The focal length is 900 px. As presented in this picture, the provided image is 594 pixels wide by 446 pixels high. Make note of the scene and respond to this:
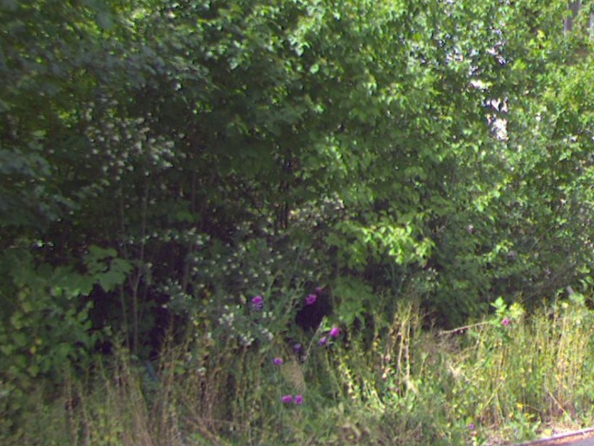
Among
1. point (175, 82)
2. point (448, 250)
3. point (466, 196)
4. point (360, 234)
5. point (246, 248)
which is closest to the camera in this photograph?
point (175, 82)

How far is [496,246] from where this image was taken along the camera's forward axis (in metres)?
7.89

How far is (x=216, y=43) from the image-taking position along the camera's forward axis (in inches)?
234

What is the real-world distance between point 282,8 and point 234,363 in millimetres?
2471

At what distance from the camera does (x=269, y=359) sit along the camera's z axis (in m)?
6.07

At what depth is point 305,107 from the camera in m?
6.26

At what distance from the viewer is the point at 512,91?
27.8ft

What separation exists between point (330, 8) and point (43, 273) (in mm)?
2392

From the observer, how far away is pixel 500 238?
8113 millimetres

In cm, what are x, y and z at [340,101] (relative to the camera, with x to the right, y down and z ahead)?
(32, -83, 644)

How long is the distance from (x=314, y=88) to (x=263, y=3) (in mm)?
898

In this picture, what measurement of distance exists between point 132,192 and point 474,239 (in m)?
2.69

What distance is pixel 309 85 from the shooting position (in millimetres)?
6700

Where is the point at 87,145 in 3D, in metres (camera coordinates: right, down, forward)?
(-1.28, -0.47, 5.89)

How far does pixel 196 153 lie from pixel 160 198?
1.63 ft

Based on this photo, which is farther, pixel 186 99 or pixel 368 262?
pixel 368 262

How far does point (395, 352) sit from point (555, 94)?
138 inches

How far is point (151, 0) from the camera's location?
6.81 meters

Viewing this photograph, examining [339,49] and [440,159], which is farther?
[440,159]

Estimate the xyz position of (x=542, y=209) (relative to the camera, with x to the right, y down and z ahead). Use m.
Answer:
(2.40, -0.13, 8.58)

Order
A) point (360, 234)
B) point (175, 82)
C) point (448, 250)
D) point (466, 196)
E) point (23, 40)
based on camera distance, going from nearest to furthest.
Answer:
point (23, 40)
point (175, 82)
point (360, 234)
point (448, 250)
point (466, 196)

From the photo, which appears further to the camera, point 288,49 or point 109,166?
point 288,49

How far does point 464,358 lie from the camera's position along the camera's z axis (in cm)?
643
